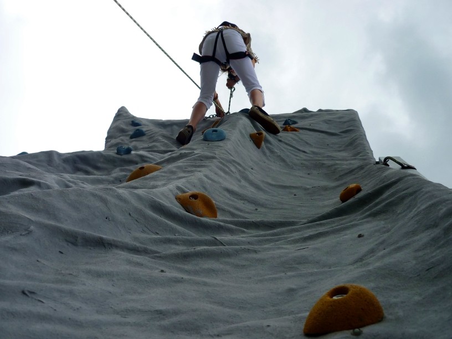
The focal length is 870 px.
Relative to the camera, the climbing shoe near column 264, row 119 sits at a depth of 493 centimetres.
